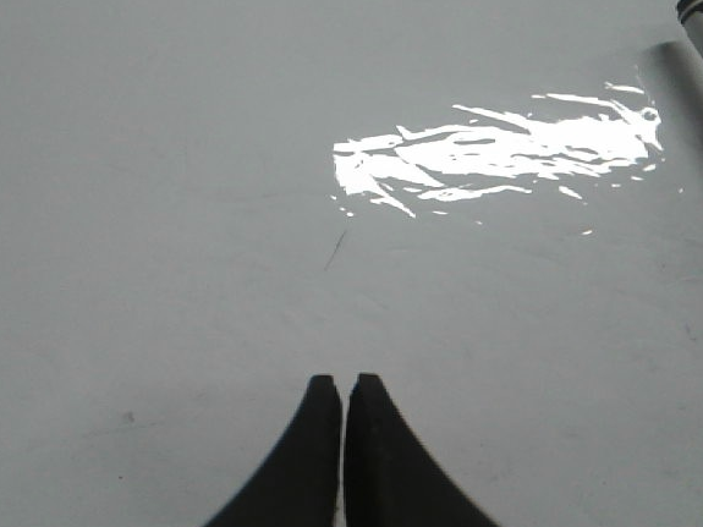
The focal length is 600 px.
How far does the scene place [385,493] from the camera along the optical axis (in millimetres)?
76

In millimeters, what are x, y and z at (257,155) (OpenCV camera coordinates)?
(-35, -40, 225)

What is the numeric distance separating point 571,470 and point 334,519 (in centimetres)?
13.8

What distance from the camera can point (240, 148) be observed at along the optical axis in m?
0.226

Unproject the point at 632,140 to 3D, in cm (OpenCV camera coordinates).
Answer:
(10.6, -4.7, 23.0)

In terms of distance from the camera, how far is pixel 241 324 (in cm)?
20.2

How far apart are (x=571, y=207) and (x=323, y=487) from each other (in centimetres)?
17.3

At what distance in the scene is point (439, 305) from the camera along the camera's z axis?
20.6 cm

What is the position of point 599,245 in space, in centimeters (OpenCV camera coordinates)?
(8.7, -0.7, 21.5)

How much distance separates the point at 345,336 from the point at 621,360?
9.0 centimetres

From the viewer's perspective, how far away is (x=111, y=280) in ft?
0.676

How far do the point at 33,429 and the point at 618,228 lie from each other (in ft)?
0.674

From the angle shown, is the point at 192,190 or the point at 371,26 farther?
the point at 371,26

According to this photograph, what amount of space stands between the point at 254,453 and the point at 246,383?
0.070ft

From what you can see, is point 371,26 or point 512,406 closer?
point 512,406

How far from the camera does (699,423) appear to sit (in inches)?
7.45

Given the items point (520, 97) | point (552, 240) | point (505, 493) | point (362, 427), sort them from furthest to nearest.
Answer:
1. point (520, 97)
2. point (552, 240)
3. point (505, 493)
4. point (362, 427)

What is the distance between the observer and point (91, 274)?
20.7 centimetres

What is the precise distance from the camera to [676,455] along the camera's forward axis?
0.610ft

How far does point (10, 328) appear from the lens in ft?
0.655

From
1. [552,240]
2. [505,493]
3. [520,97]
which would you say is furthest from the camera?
[520,97]

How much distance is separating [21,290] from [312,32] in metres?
0.147

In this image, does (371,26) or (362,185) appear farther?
(371,26)
